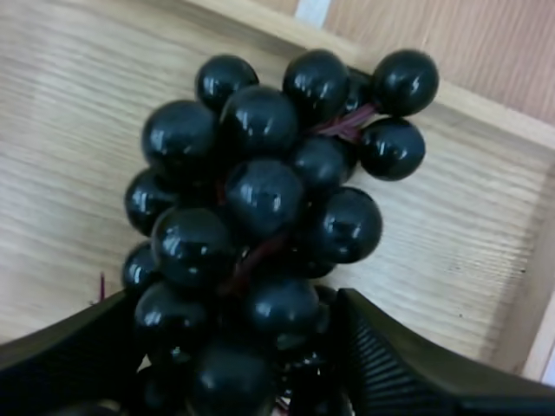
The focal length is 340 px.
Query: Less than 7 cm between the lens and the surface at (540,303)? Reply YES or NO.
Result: NO
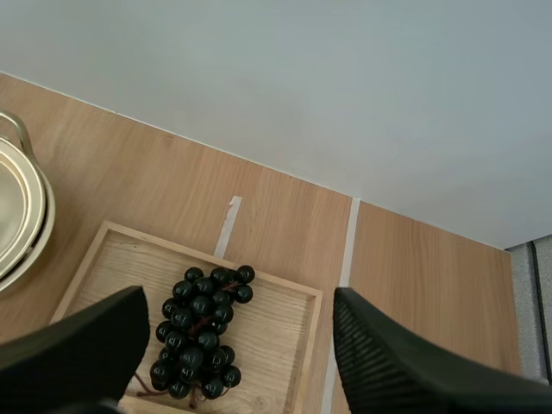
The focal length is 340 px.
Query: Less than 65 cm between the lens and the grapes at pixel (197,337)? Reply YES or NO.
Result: YES
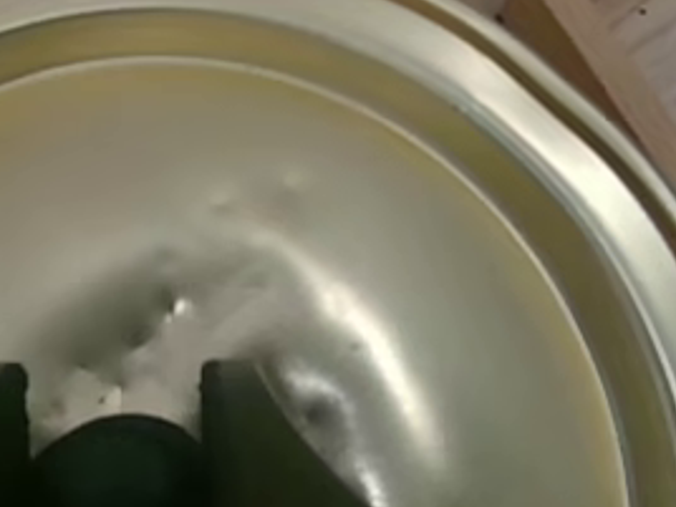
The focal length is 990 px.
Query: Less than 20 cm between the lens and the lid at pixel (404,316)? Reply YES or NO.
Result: YES
